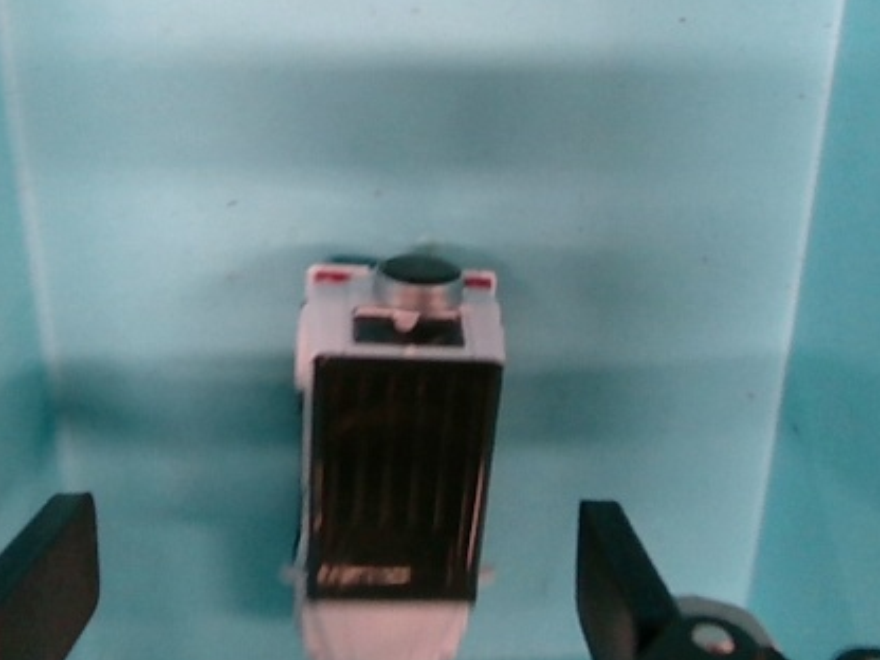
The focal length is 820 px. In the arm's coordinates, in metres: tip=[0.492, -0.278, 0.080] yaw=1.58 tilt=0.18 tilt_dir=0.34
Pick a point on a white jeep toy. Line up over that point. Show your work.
White jeep toy: at (398, 453)
Spot straight below the gripper: (343, 454)
Error right in the image: about 0.013 m
Error up in the image: about 0.000 m
Image right, in the arm's axes = (cos(yaw), sin(yaw)) = (cos(1.58), sin(1.58)) = (-0.009, 1.000)
Image up, in the arm's axes = (-sin(yaw), cos(yaw)) = (-1.000, -0.009)
Move = error right * image right + error up * image up = 0.013 * (-0.009, 1.000) + 0.000 * (-1.000, -0.009) = (0.000, 0.013) m
New position = tip + move = (0.492, -0.278) + (0.000, 0.013) = (0.492, -0.265) m
Length of the move = sqrt(0.000^2 + 0.013^2) = 0.013 m
Lined up already (within 0.02 m)? 0.013 < 0.02, so yes
